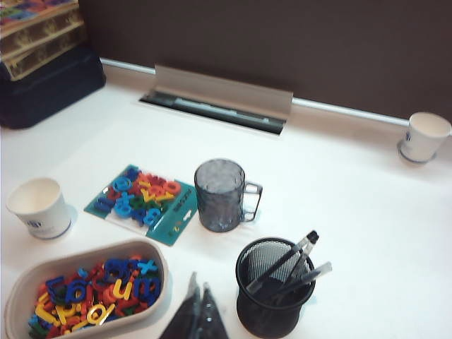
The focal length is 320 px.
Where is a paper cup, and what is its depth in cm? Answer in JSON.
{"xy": [37, 201], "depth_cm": 50.0}
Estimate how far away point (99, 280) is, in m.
0.429
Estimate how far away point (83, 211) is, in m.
0.552
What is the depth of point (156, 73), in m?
0.850
